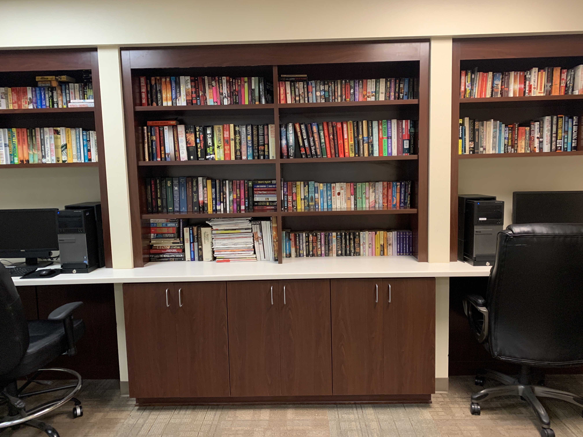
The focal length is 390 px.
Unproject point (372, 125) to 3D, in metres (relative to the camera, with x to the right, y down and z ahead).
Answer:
(0.53, -0.61, 2.54)

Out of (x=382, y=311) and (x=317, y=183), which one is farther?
(x=317, y=183)

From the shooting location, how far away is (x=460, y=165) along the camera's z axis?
2766 mm

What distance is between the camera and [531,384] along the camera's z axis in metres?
2.27

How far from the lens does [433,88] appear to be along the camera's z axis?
234 centimetres

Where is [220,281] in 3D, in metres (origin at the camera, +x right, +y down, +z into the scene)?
(-0.41, 0.37, 2.28)

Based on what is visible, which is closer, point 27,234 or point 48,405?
point 48,405

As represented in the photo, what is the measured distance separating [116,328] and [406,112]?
2429 mm

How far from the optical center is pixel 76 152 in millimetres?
2549

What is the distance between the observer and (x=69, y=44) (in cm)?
230

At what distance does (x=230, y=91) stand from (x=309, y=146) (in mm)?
610

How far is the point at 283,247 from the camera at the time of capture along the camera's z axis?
272 centimetres

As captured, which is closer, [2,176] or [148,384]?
[148,384]

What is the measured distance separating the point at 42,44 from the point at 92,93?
1.17 feet

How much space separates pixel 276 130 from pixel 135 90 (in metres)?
0.92

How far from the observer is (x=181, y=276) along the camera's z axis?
2270mm

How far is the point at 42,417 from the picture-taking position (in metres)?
2.33

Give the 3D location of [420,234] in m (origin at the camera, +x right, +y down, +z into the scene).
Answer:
(0.81, 0.10, 2.46)

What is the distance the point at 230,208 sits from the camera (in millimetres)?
2670

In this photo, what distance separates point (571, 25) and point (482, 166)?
938 millimetres

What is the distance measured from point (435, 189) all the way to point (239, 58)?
1430 mm
